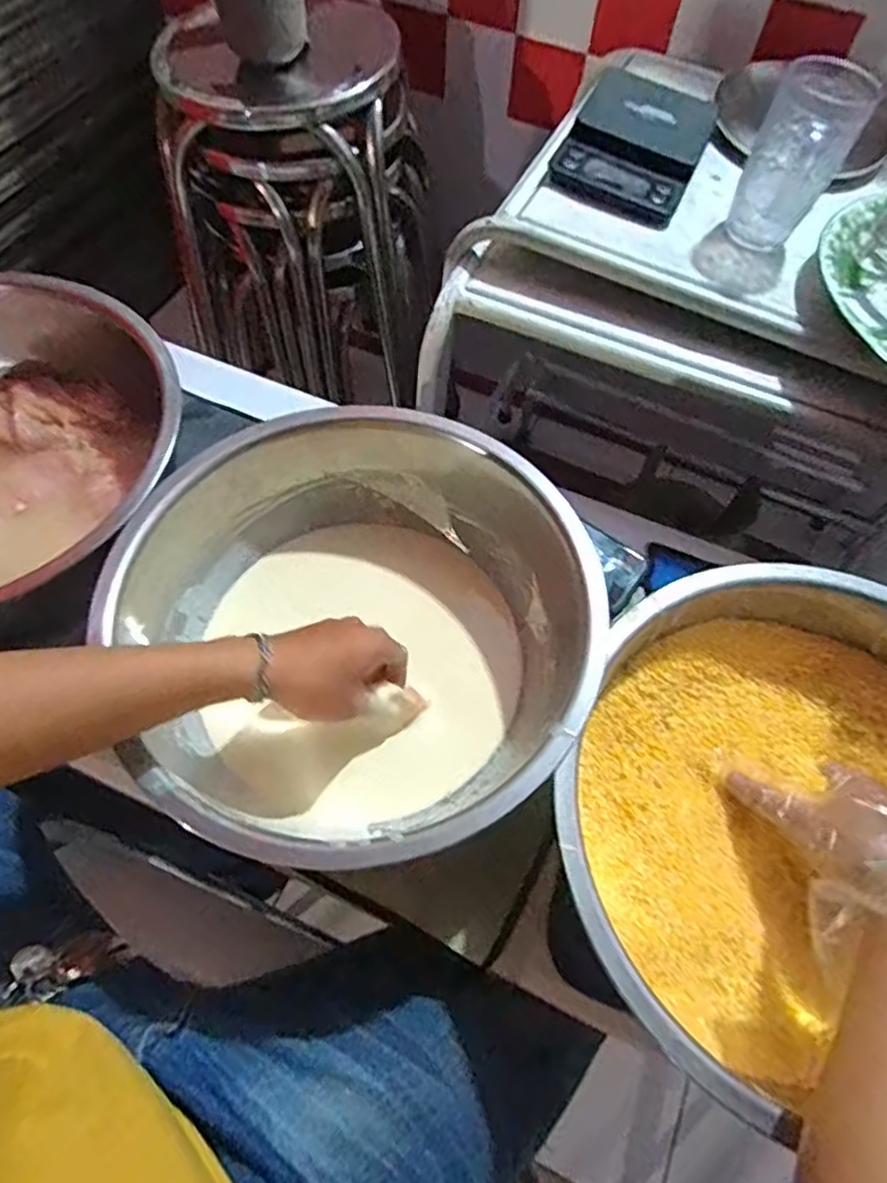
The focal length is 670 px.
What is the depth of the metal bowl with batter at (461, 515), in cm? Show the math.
Endpoints: (86, 637), (609, 637)
Real size ~ 41.9 cm
Size in pixels = 609 - 86 = 523 px
Distance = focal length * real size / size in pixels = 670 * 41.9 / 523 = 53.7 cm
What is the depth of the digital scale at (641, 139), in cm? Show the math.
Endpoints: (659, 83), (602, 209)
Real size ~ 13.6 cm
Size in pixels = sqrt((659 - 602)**2 + (209 - 83)**2) = 138 px
Distance = focal length * real size / size in pixels = 670 * 13.6 / 138 = 66.0 cm
